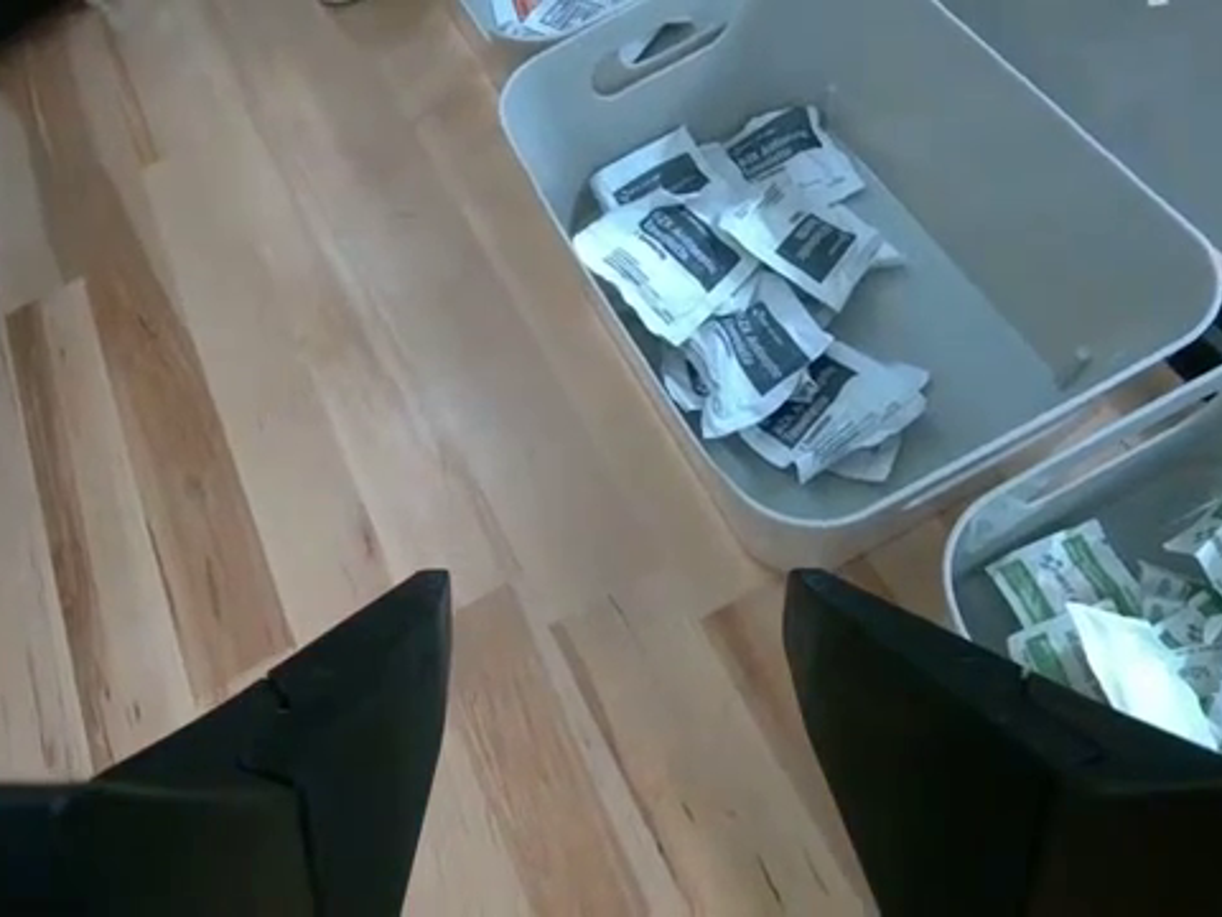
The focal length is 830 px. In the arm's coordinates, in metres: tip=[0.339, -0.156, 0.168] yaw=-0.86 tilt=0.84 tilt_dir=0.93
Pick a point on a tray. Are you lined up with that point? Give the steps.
Tray: pixel (1070, 177)
Where the gripper would land if lowered straight down: (717, 752)
Error right in the picture ≈ 0.119 m
Error up in the picture ≈ 0.149 m
Picture right, in the arm's axes = (cos(yaw), sin(yaw)) = (cos(-0.86), sin(-0.86)) = (0.652, -0.758)
Picture up, in the arm's axes = (-sin(yaw), cos(yaw)) = (0.758, 0.652)
Move = error right · picture right + error up · picture up = 0.119 · (0.652, -0.758) + 0.149 · (0.758, 0.652) = (0.191, 0.007) m
Target = tip + move = (0.339, -0.156) + (0.191, 0.007) = (0.530, -0.149) m
Distance to move = √(0.191² + 0.007²) = 0.191 m
Lined up (within 0.02 m)? 0.191 ≥ 0.02, so no
